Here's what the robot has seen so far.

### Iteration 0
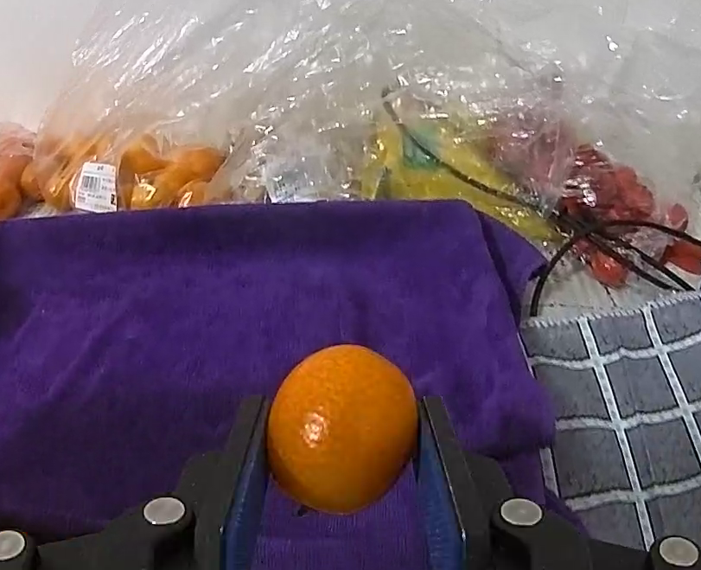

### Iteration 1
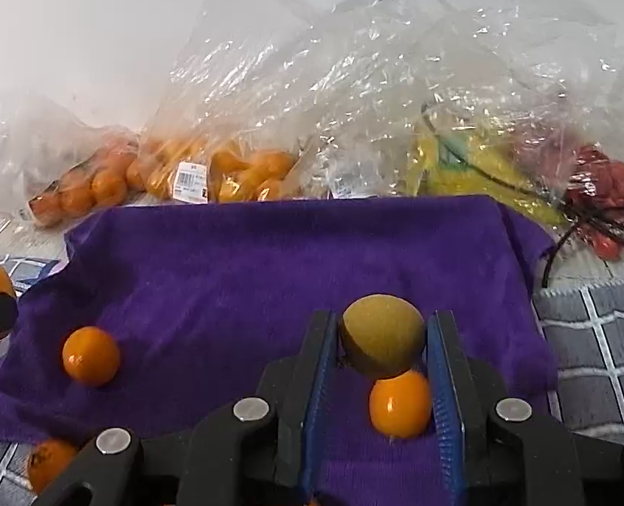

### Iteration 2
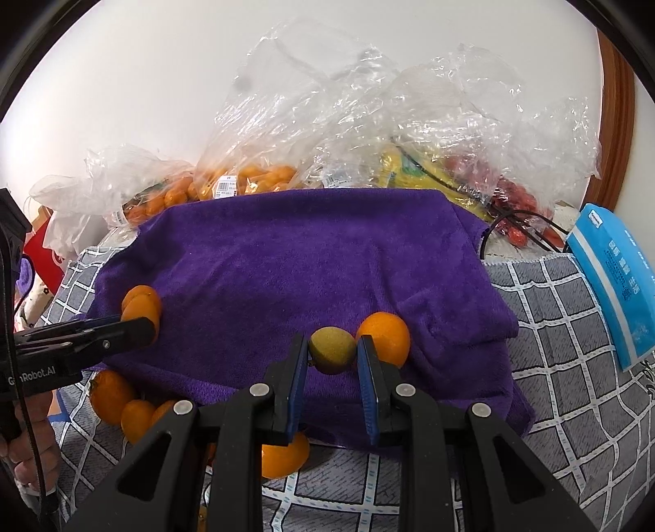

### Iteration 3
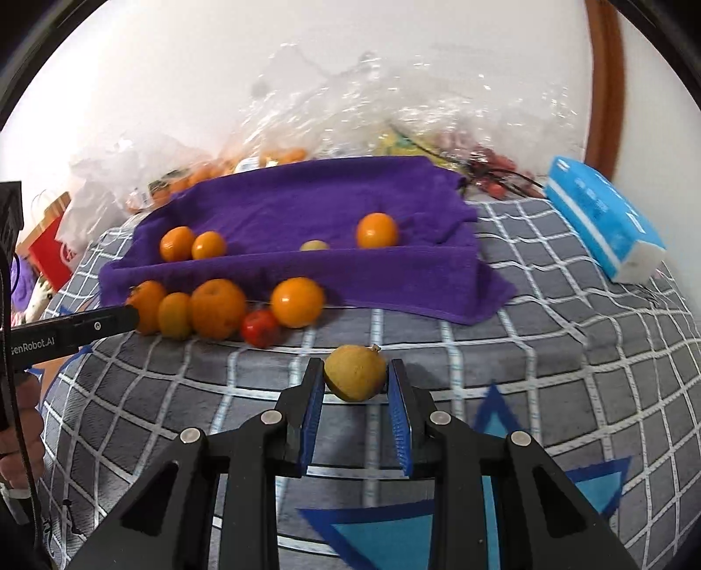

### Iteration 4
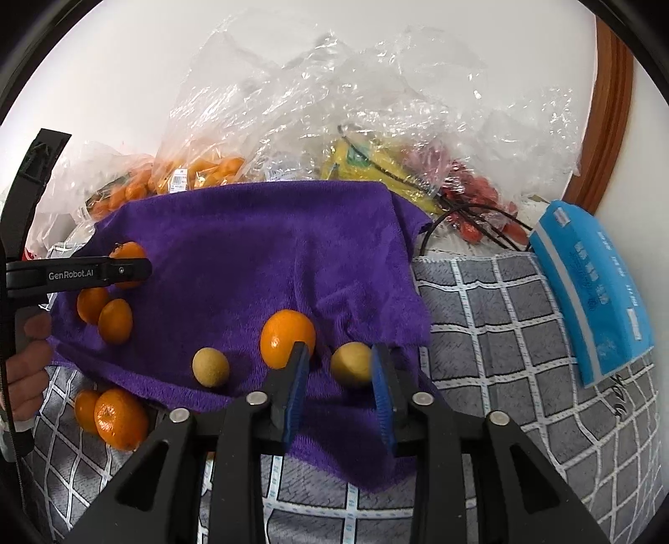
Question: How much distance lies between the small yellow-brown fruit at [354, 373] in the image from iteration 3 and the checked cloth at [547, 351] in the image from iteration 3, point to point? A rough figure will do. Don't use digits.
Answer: eleven centimetres

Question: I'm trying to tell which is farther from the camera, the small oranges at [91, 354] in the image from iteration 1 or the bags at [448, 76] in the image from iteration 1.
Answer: the bags

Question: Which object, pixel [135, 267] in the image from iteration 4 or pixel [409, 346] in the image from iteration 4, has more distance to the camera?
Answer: pixel [135, 267] in the image from iteration 4

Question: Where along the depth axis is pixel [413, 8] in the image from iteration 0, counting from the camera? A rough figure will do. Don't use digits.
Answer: twenty-eight centimetres

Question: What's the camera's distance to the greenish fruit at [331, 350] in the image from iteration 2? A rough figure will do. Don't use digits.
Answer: eleven centimetres

